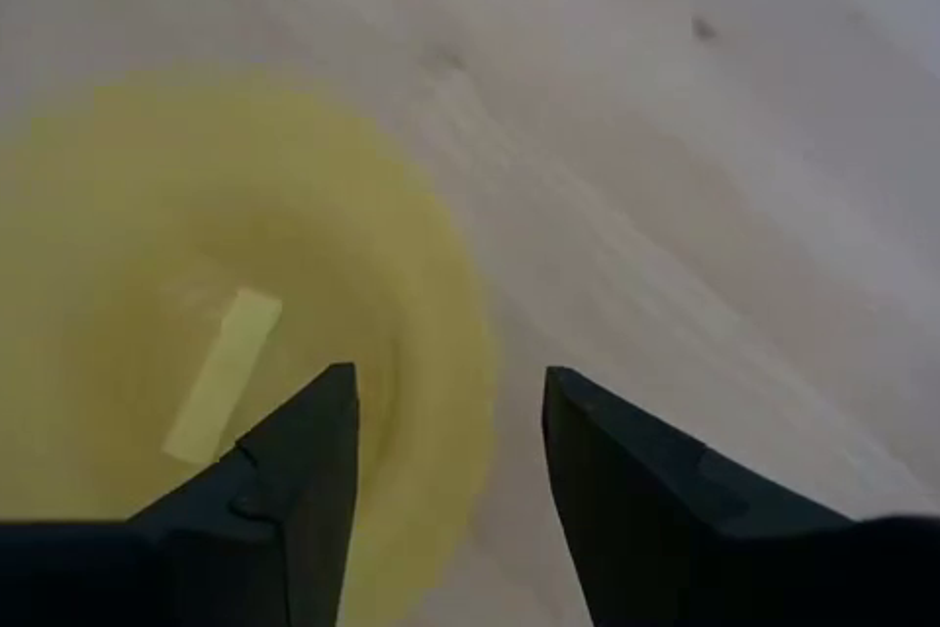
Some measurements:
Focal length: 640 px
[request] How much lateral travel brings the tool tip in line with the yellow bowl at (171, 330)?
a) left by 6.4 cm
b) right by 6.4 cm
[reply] a
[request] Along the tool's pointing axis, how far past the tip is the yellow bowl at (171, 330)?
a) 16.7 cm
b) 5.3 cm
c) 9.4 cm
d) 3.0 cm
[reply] b
